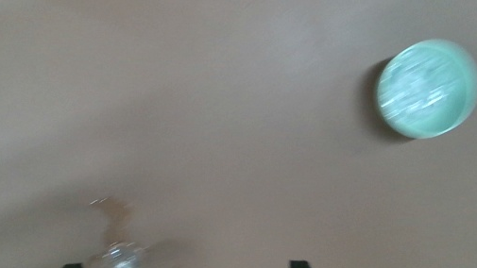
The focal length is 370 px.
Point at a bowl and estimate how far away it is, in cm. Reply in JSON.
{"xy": [466, 112], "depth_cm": 52.3}
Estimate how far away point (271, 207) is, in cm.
58.3
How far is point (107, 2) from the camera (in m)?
0.558
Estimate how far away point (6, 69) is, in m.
0.565
